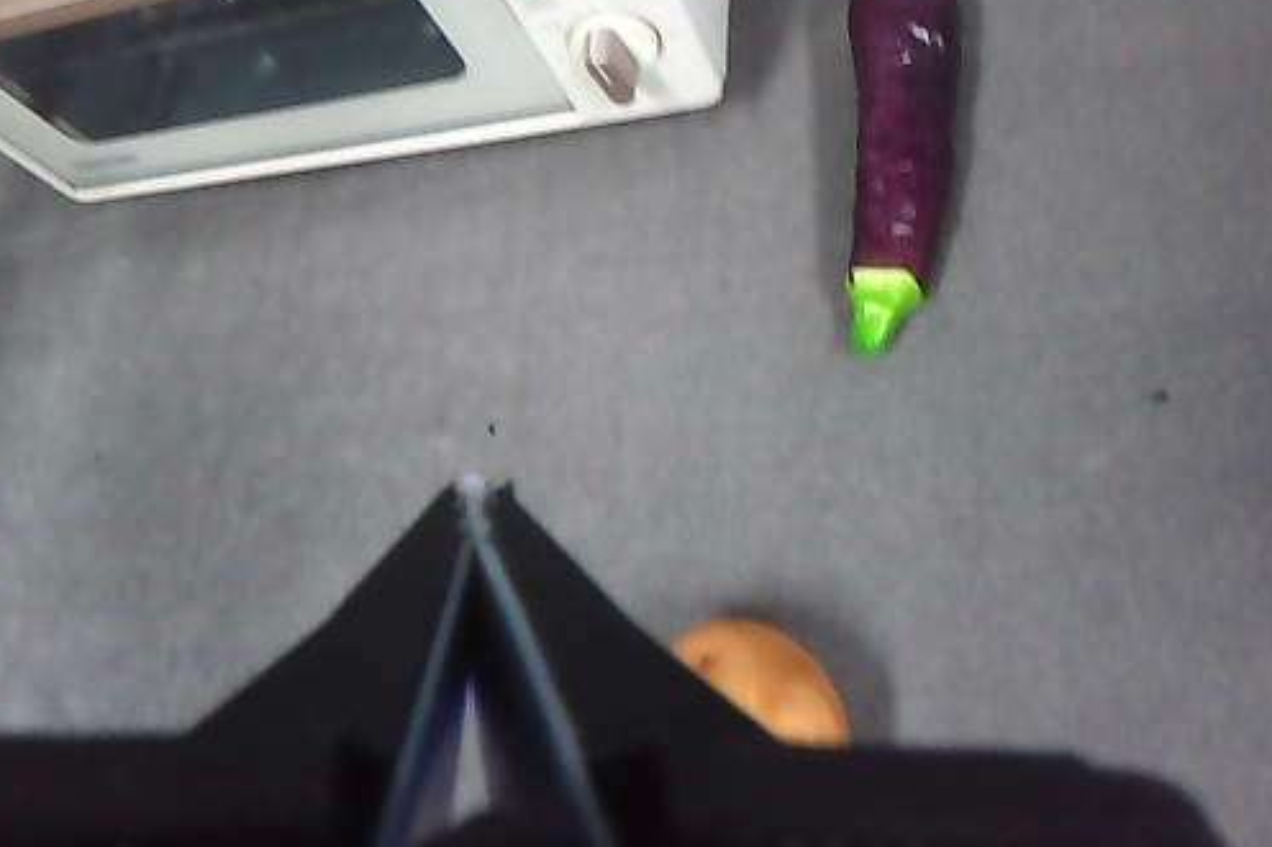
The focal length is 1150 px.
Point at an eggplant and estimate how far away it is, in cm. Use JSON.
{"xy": [906, 8], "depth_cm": 45.6}
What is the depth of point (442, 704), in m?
0.10
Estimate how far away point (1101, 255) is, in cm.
42.6
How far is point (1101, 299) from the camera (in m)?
0.42
